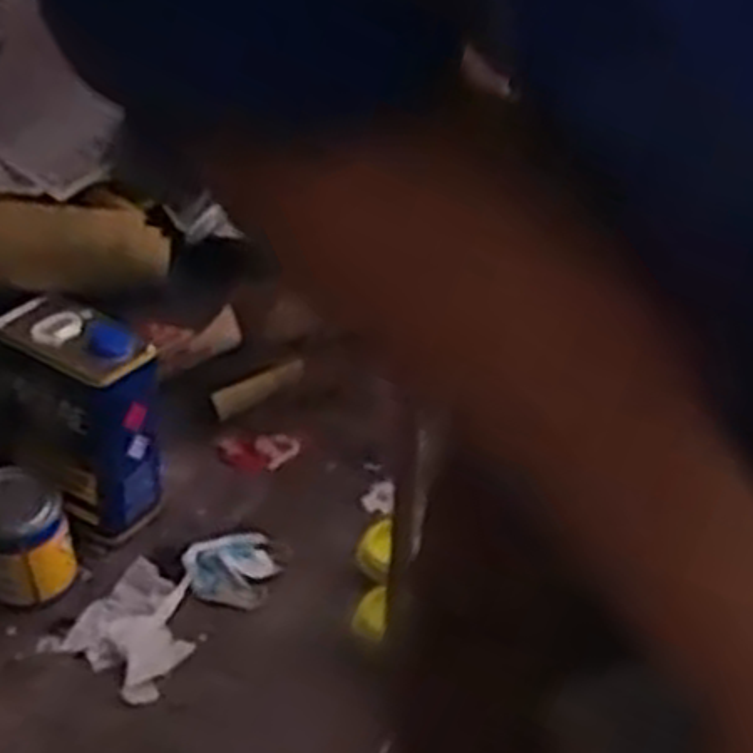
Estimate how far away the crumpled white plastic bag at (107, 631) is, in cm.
143.0
